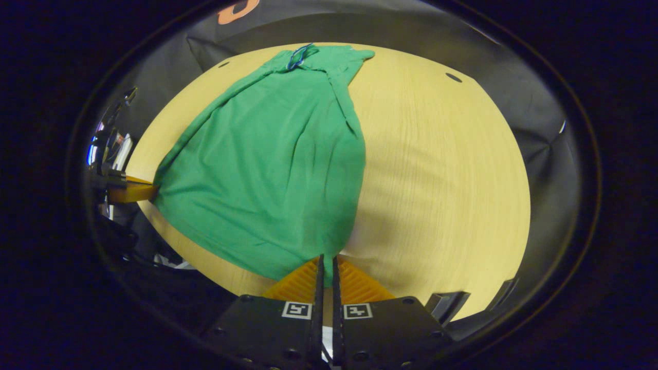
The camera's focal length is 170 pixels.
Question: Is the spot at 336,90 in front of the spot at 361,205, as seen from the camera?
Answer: No

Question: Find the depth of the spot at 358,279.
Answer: The spot at 358,279 sits about 4.0 inches away.

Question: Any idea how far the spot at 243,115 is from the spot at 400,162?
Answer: The distance is about 8.8 inches.

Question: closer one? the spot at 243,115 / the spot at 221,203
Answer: The spot at 221,203.

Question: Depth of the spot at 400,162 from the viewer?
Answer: About 6.5 inches from the camera.

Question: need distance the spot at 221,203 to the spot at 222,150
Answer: About 3.1 inches.

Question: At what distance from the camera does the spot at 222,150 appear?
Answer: The depth is 6.9 inches.

